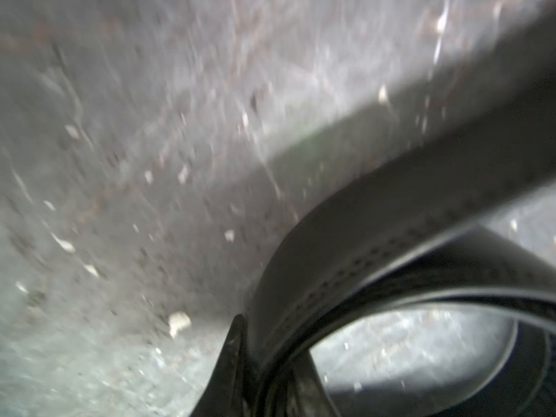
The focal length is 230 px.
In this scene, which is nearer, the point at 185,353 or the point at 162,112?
the point at 162,112

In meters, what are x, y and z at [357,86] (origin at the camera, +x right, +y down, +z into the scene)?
(0.022, -0.031, 0.064)

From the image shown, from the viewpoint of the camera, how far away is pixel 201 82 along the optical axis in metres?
0.061

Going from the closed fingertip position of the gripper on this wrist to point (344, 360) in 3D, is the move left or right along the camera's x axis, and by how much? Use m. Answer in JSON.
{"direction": "right", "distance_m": 0.033}

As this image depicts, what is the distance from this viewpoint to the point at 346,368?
10.6 cm

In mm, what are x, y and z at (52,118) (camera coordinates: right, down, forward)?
(-64, -24, 61)

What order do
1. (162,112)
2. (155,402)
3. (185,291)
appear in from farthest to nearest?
(155,402)
(185,291)
(162,112)

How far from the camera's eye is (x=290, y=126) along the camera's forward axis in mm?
67

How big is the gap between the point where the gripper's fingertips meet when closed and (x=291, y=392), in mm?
28

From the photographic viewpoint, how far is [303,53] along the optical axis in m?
0.060

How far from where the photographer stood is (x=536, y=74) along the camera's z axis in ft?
0.210

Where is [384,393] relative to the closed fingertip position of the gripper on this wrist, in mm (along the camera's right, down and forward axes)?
(54, 31, 15)

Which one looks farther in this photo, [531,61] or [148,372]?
[148,372]

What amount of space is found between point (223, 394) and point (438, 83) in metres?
0.098

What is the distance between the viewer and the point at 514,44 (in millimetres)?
61

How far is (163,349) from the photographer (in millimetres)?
93

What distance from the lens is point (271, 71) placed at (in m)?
0.061

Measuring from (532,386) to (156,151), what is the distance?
0.528ft

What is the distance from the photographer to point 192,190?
71 mm

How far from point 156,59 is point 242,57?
0.022m

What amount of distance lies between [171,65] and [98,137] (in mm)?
29

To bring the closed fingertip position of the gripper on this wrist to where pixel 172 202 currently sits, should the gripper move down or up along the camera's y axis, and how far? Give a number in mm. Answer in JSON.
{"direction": "up", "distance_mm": 50}

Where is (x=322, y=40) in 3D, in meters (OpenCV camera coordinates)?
(0.011, -0.041, 0.060)

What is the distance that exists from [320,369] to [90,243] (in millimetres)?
102

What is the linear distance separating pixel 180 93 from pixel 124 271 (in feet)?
0.198

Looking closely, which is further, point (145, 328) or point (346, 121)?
point (145, 328)

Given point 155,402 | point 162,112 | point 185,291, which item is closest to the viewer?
point 162,112
